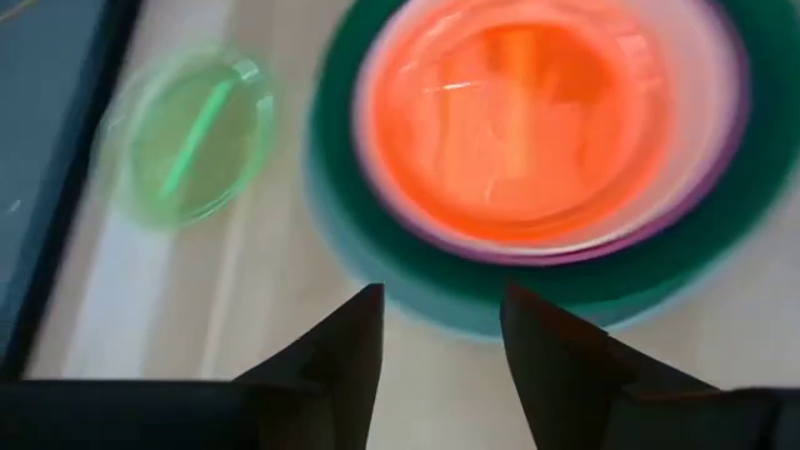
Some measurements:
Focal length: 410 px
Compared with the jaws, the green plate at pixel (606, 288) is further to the right in the image.
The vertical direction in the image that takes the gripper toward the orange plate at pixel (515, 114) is up.
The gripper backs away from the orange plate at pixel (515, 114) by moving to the left.
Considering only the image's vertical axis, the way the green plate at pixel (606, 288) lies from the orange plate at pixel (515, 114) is down.
